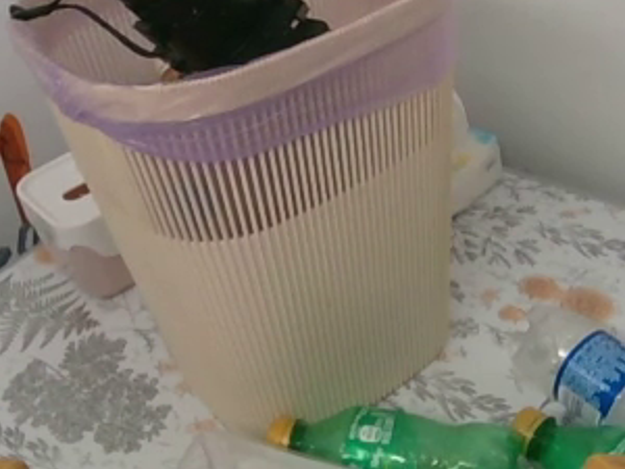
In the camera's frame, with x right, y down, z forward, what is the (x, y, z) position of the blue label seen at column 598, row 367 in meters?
(0.189, 0.107, 0.522)
